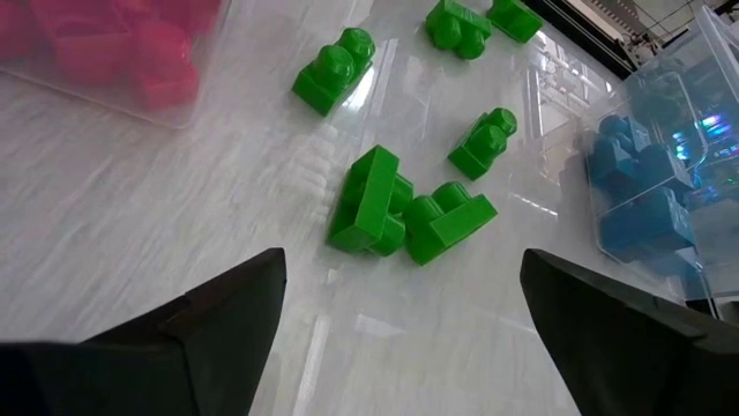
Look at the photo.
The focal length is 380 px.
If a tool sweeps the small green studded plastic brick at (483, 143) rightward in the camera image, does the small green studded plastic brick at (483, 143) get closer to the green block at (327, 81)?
no
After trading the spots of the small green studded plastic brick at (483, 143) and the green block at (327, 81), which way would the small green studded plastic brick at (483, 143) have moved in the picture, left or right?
left
